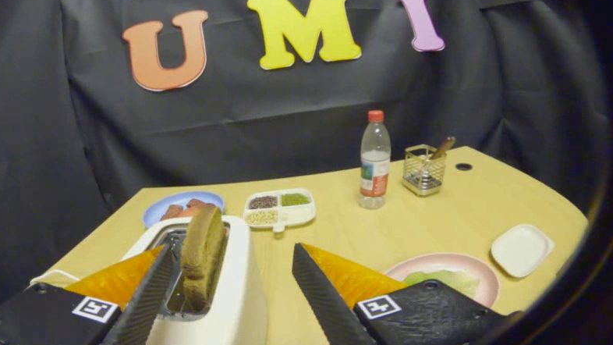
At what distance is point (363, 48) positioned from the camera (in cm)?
77.7

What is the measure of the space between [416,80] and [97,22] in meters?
1.23

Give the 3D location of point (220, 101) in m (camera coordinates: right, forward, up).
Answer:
(-0.271, 0.739, 0.258)

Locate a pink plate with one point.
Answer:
(455, 265)

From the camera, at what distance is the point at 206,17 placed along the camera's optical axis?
625 mm

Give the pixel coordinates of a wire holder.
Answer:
(424,168)

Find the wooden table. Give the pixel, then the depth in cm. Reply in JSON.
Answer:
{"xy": [342, 225], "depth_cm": 51.5}

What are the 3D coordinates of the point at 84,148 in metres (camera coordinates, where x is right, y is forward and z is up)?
(-0.754, 0.614, 0.064)

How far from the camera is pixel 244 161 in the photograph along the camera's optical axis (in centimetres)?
82.7

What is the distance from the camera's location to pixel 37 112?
0.40m

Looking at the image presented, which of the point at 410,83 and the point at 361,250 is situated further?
the point at 410,83

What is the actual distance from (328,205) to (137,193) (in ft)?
2.03

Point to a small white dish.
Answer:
(520, 250)

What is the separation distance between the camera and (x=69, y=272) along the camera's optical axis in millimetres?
310

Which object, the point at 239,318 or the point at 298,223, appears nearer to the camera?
the point at 239,318

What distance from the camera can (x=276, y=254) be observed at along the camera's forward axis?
1.443ft

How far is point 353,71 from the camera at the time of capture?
2.624 feet

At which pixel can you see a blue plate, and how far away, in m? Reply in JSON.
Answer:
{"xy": [170, 205], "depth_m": 0.586}

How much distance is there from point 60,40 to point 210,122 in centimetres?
69.0

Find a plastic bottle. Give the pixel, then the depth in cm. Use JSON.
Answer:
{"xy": [373, 158], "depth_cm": 51.5}

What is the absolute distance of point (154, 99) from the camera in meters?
0.68

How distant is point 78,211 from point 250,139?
0.68m

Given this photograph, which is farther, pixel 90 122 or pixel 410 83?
pixel 410 83
